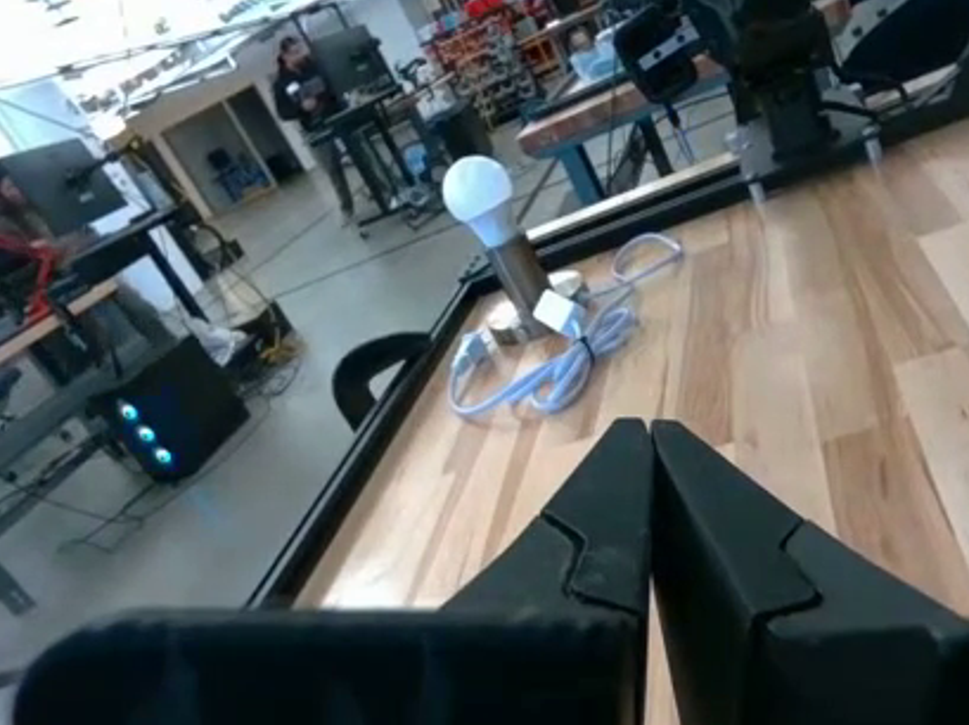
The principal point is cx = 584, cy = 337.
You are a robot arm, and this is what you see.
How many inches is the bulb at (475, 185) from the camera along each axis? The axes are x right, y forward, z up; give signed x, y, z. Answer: (-3.6, 25.5, 5.0)
